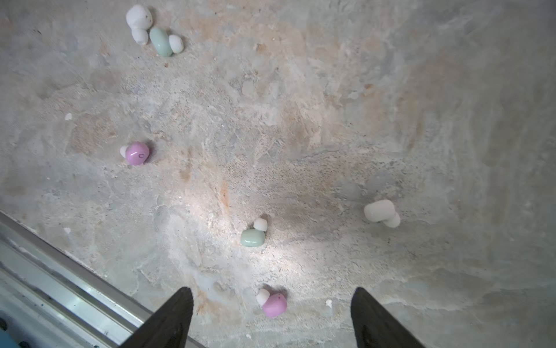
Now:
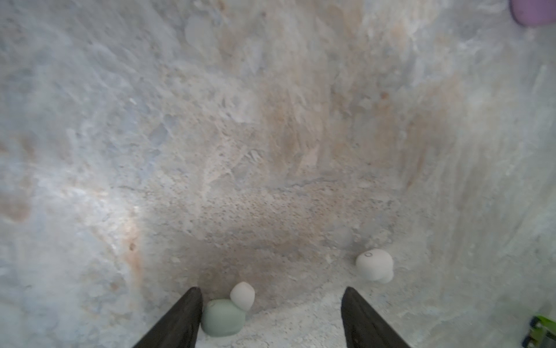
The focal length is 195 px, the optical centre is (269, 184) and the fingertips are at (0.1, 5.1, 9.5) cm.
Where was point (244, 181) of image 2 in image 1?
[275, 157]
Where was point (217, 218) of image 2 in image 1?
[262, 179]
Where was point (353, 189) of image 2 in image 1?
[353, 155]
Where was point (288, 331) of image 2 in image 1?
[315, 259]
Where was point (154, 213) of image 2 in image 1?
[233, 177]
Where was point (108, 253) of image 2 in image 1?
[215, 197]
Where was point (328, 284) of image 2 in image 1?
[344, 228]
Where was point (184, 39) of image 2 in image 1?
[241, 93]
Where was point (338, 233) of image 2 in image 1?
[346, 188]
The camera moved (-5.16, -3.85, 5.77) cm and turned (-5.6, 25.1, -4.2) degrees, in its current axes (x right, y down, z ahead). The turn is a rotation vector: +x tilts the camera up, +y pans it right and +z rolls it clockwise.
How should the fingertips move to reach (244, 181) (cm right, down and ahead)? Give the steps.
Match in image 1: (275, 157)
Lens distortion: small
Without the rotation = (275, 157) rotated by (5.6, -25.1, 4.2) degrees = (187, 131)
Shift in x = 187 - 244 = -57 px
Pixels from centre = 187 - 269 = -82 px
Depth = (focal length * move right - pixels from centre * move ahead) / shift = (195 * (-5.16) - (-82) * 5.77) / (-57) = (-1006.2 - (-473.14)) / (-57) = -533.06 / (-57) = 9.4 cm
Right of the camera = (x - centre x) * depth / focal length = (244 - 269) * 9.4 / 195 = -1.2 cm
Down from the camera = (y - centre y) * depth / focal length = (181 - 184) * 9.4 / 195 = -0.1 cm
From the fingertips = (right, down, depth) - fingertips = (-1.2, -0.1, 9.4) - (0.1, 5.1, 9.5) = (-1.3, -5.2, -0.1) cm
Between the fingers? no
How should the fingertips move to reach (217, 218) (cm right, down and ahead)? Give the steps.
Match in image 1: (262, 179)
Lens distortion: small
Without the rotation = (262, 179) rotated by (5.6, -25.1, 4.2) degrees = (170, 154)
Shift in y = 154 - 218 = -64 px
Pixels from centre = 154 - 184 = -30 px
Depth = (focal length * move down - pixels from centre * move ahead) / shift = (195 * (-3.85) - (-30) * 5.77) / (-64) = (-750.75 - (-173.1)) / (-64) = -577.65 / (-64) = 9.0 cm
Right of the camera = (x - centre x) * depth / focal length = (217 - 269) * 9.0 / 195 = -2.4 cm
Down from the camera = (y - centre y) * depth / focal length = (218 - 184) * 9.0 / 195 = 1.6 cm
From the fingertips = (right, down, depth) - fingertips = (-2.4, 1.6, 9.0) - (0.1, 5.1, 9.5) = (-2.5, -3.5, -0.5) cm
Between the fingers? no
